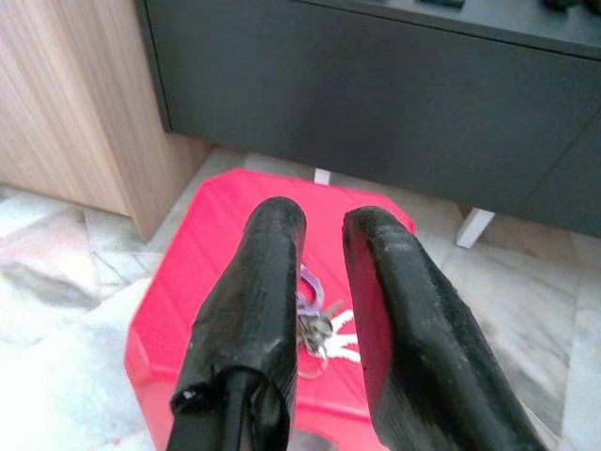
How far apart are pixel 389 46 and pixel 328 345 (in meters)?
0.491

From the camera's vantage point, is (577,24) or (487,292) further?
(487,292)

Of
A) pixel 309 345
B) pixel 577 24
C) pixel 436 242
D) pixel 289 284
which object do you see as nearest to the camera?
pixel 289 284

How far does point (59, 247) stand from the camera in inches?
35.81

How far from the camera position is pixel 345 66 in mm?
655

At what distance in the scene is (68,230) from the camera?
0.944 metres

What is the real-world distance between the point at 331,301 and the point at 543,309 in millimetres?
784

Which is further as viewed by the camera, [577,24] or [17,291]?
[17,291]

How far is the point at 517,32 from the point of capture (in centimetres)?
54.7

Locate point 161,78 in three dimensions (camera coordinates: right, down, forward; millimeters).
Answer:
(-277, -286, 773)

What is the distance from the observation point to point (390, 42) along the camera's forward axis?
1.989ft

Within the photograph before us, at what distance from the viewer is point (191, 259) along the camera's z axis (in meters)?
0.386

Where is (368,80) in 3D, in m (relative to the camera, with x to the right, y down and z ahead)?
(0.122, -0.242, 0.662)

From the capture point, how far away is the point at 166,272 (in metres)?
0.373

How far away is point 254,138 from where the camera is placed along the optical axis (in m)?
0.826

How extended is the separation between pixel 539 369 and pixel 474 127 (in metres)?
0.546

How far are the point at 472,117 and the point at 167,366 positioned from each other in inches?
24.24

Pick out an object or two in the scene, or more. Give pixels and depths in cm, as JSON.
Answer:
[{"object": "keys", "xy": [317, 331], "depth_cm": 33.8}]
